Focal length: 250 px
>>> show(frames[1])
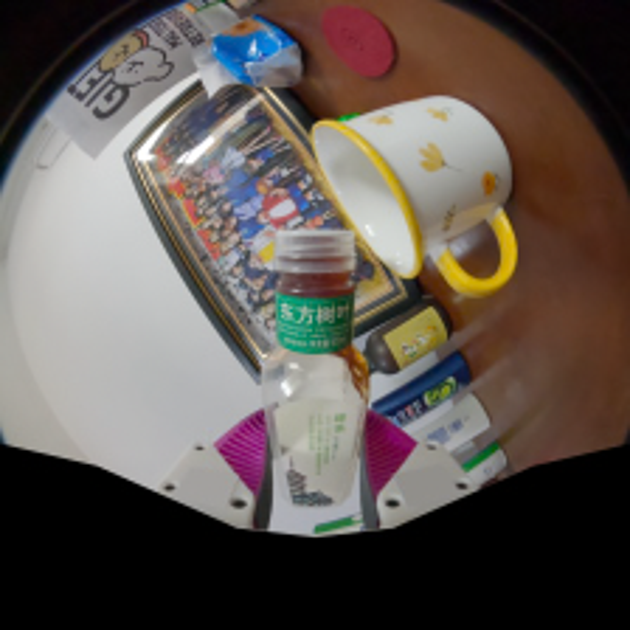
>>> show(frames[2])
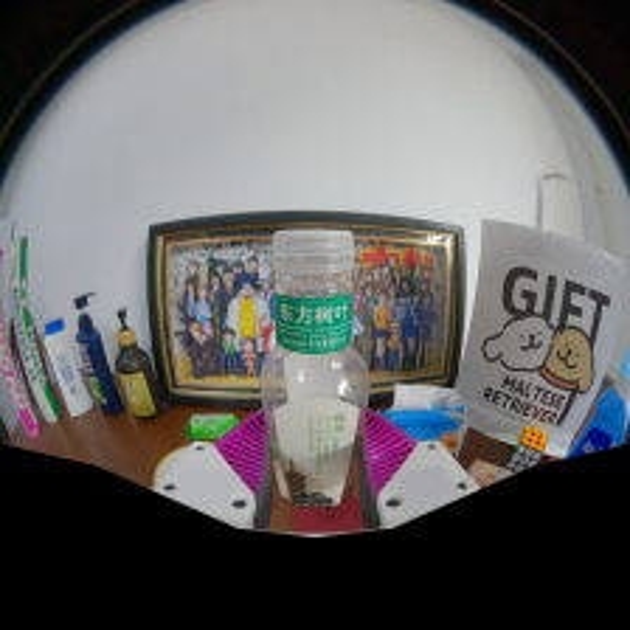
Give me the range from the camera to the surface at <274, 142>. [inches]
15.3

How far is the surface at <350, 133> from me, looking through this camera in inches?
15.5

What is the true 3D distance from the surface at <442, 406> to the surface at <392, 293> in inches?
8.6

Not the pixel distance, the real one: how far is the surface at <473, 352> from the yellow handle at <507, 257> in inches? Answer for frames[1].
9.3

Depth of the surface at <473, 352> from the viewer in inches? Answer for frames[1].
11.3

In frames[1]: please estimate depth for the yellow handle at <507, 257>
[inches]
3.9

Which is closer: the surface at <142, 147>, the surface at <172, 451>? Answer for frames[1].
surface at <142, 147>

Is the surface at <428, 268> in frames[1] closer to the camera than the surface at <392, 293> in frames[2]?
Yes.

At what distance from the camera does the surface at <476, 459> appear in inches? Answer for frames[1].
11.8

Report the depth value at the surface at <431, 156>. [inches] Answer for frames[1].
3.1

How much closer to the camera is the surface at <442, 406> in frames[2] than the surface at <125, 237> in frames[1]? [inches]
5.3

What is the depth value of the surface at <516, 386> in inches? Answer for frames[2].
10.6

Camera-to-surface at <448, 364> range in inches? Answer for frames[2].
17.4

